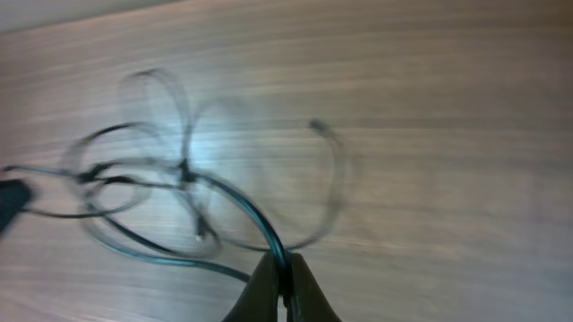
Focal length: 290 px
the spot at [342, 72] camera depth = 39cm
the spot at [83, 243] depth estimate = 47cm
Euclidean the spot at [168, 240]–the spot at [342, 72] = 34cm
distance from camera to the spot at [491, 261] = 31cm
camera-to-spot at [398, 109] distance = 36cm
